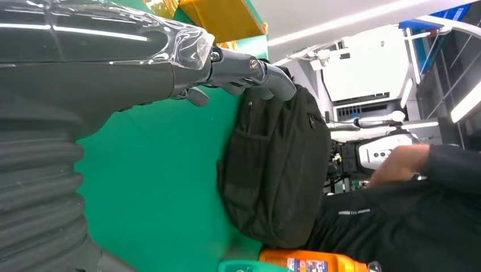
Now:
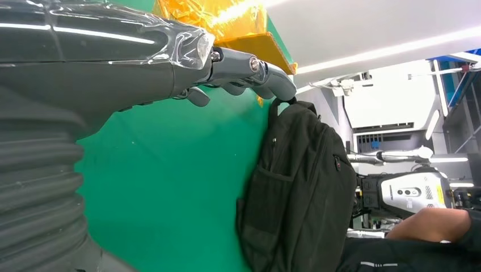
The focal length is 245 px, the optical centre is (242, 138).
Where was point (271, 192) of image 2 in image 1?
[250, 151]
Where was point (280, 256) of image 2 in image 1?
[261, 210]
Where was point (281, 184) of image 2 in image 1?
[259, 143]
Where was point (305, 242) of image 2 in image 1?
[284, 194]
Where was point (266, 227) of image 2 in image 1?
[247, 184]
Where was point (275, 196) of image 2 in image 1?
[254, 155]
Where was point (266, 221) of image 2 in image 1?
[246, 178]
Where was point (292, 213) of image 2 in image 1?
[271, 169]
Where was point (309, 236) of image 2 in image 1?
[287, 189]
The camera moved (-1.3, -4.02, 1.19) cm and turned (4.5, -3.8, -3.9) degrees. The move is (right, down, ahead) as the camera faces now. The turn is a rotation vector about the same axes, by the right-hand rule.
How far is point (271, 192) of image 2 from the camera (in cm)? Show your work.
Match in image 1: (250, 151)
Lens distortion: small
Without the rotation = (250, 151) rotated by (-4.5, 3.8, 3.9) degrees = (265, 172)
Disparity in y = 172 - 192 = -20 px
Pixels from centre = 172 - 138 = 34 px
Depth = (focal length * move down - pixels from centre * move ahead) / disparity = (245 * (-4.02) - 34 * 1.19) / (-20) = (-984.9 - 40.46) / (-20) = -1025.36 / (-20) = 51.3 cm
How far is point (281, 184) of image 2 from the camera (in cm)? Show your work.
Match in image 1: (259, 143)
Lens distortion: small
Without the rotation = (259, 143) rotated by (-4.5, 3.8, 3.9) degrees = (275, 164)
Disparity in y = 164 - 184 = -20 px
Pixels from centre = 164 - 138 = 26 px
Depth = (focal length * move down - pixels from centre * move ahead) / disparity = (245 * (-4.02) - 26 * 1.19) / (-20) = (-984.9 - 30.94) / (-20) = -1015.84 / (-20) = 50.8 cm
